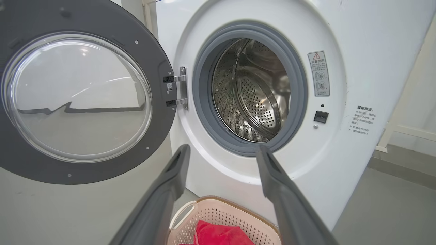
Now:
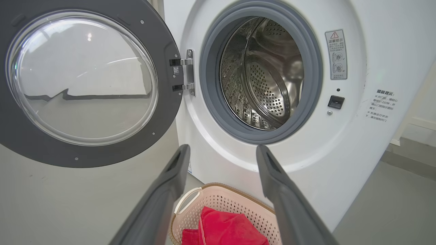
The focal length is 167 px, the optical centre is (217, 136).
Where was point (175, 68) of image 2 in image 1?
[168, 84]
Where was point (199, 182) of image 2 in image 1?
[194, 195]
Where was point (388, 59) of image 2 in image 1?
[366, 78]
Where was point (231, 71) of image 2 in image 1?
[223, 85]
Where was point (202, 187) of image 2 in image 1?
[197, 200]
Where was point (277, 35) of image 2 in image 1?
[266, 52]
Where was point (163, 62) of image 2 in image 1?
[157, 79]
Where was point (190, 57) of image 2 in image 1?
[184, 74]
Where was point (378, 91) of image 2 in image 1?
[358, 107]
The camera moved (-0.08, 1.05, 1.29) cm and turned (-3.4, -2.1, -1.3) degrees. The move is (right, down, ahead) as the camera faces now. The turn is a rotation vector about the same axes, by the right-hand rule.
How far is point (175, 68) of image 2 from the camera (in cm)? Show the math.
Same point in image 1: (168, 84)
Lens distortion: small
Without the rotation = (168, 84) rotated by (3.4, 2.1, 1.3) degrees = (175, 72)
Disparity in y = 72 − 68 = 4 px, too small to triangulate
Estimated depth ≈ 48.5 cm
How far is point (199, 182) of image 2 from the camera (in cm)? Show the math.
Same point in image 1: (194, 195)
Lens distortion: small
Without the rotation = (194, 195) rotated by (3.4, 2.1, 1.3) degrees = (199, 183)
Disparity in y = 183 − 182 = 1 px, too small to triangulate
Estimated depth ≈ 74.4 cm
